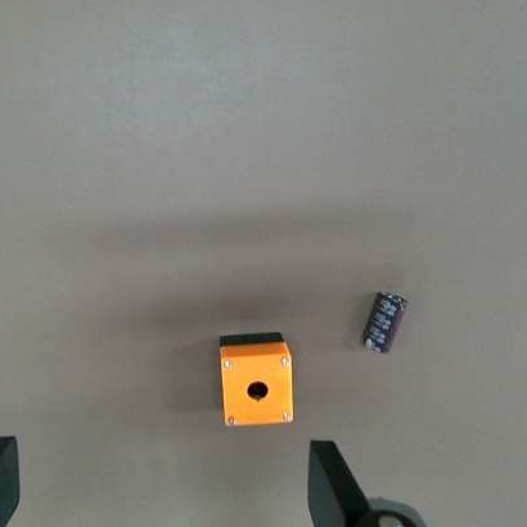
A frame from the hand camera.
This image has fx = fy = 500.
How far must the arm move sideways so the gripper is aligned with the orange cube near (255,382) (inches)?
It comes to 2.7 inches right.
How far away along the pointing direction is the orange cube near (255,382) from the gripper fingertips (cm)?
Around 34.2 centimeters forward.
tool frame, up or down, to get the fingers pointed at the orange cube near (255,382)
Move down.
